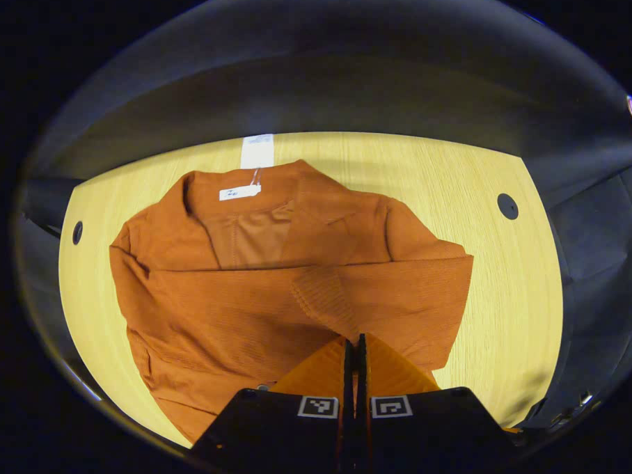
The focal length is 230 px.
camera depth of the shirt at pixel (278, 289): 0.22 m
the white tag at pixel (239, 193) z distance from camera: 0.27 m
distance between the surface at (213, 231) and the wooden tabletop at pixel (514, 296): 0.44 m
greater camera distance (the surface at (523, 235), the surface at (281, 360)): The surface at (523, 235)
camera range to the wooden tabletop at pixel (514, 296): 0.22 m
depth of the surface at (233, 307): 0.22 m
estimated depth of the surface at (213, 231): 0.26 m
